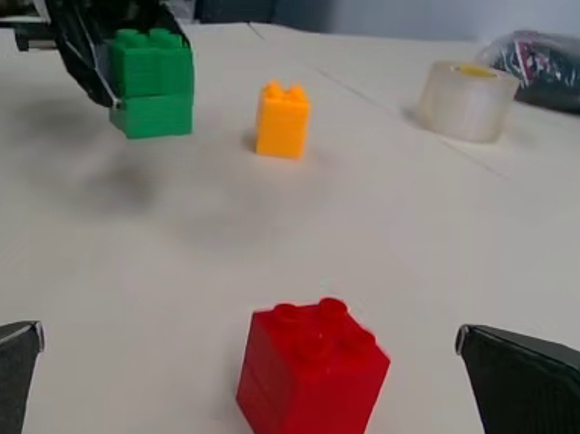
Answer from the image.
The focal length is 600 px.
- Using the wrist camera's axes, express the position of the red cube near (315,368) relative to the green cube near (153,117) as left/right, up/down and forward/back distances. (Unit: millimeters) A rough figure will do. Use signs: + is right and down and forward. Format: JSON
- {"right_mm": 56, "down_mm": 103, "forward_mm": -114}
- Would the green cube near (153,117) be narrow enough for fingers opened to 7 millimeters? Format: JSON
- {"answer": false}
